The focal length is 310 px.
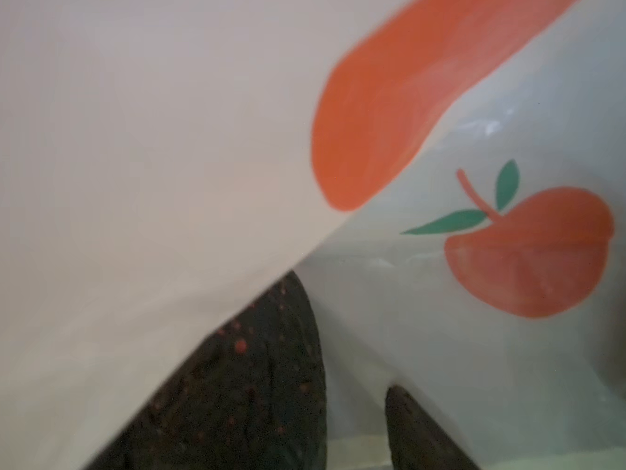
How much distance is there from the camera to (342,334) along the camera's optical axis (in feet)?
0.38

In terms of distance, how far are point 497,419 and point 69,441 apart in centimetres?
13.4

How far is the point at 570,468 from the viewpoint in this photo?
0.344 feet

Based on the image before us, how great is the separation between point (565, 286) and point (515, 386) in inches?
1.28

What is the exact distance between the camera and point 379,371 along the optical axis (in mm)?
114

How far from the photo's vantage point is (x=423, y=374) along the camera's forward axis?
4.41 inches

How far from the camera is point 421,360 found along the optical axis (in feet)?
0.37

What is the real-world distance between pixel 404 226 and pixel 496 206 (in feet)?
0.09

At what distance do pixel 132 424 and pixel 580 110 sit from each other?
0.15m

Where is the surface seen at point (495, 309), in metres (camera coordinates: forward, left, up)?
(0.110, -0.057, -0.022)

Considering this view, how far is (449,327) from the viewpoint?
0.367 feet

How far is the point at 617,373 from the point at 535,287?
0.03 meters

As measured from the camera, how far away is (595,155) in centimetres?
10.7

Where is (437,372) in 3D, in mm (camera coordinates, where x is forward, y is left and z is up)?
(111, -40, -42)

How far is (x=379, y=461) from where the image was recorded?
112 mm

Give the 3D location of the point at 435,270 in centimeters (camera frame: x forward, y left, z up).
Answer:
(11.3, -4.0, -1.1)

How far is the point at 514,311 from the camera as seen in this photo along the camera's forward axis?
109 millimetres

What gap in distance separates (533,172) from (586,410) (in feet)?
0.22
